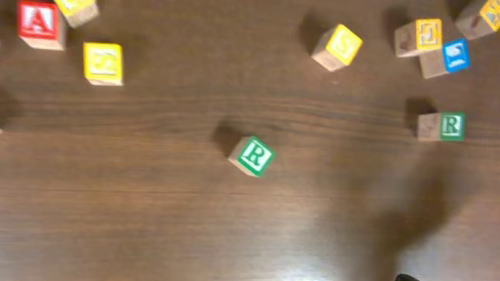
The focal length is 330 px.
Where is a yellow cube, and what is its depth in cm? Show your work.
Location: (103, 54)
Opposite edges: (103, 43), (103, 84)
Span in pixels = 84 - 43 = 41 px
True span ≈ 3.5 cm
Depth = focal length * true span / span in pixels = 330 * 3.5 / 41 = 28.2 cm
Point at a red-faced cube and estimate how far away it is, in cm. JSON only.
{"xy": [42, 24], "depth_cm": 28.1}
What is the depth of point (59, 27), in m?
0.291
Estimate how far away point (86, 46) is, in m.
0.289
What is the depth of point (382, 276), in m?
0.407
